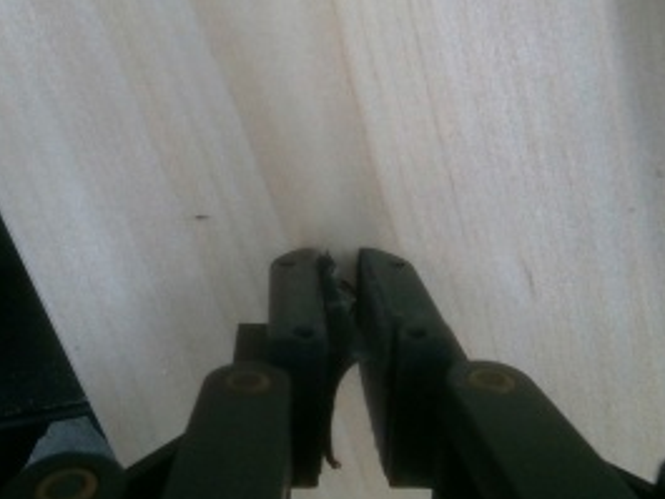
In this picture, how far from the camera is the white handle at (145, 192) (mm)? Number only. no white handle in this image
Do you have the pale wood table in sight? yep
